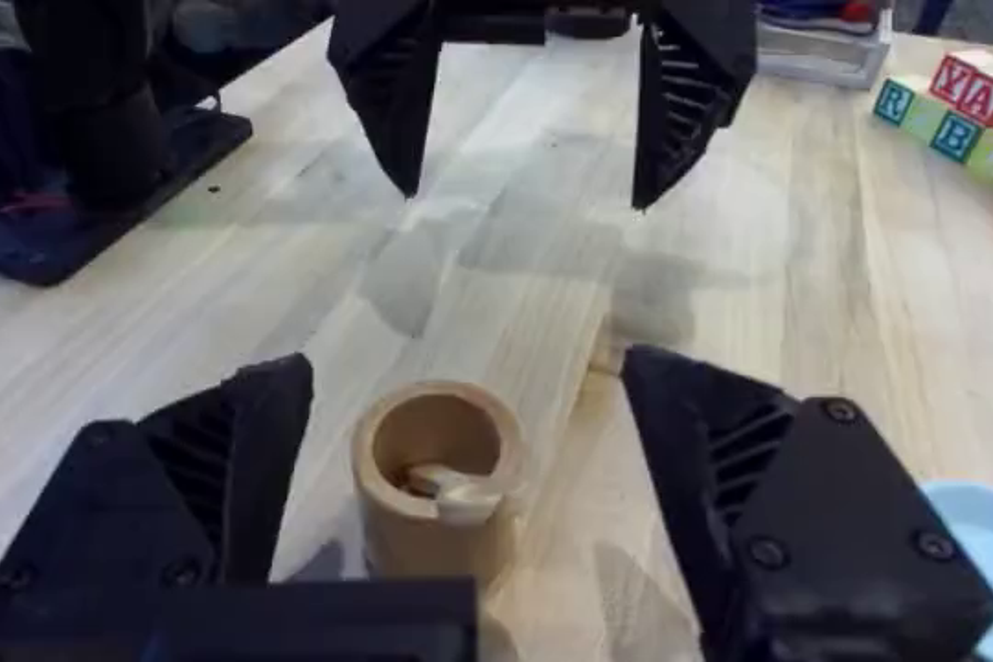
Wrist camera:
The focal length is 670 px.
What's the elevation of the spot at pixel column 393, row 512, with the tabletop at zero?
It's 56 mm up.
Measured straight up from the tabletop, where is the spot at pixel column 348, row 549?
Its height is 0 mm.
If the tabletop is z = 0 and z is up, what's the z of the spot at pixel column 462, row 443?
Its height is 37 mm.
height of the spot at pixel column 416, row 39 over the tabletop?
Its height is 134 mm.
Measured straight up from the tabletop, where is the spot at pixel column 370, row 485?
Its height is 58 mm.
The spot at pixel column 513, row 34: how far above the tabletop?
Its height is 125 mm.
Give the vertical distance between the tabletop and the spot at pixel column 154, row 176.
Its height is 18 mm.
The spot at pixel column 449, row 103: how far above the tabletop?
It's 0 mm up.
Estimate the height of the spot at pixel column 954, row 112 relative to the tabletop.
It's 29 mm up.
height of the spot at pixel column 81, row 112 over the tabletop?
Its height is 70 mm.
